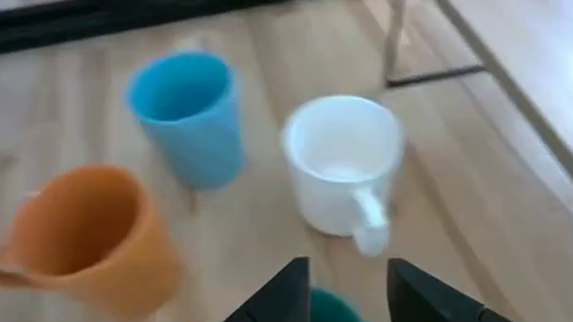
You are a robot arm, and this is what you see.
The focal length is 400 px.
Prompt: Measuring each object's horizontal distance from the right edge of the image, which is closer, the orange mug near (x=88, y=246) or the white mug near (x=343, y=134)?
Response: the white mug

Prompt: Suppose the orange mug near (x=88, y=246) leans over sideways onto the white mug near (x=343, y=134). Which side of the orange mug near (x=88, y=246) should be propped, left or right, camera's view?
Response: right

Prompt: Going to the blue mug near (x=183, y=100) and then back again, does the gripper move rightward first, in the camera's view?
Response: no

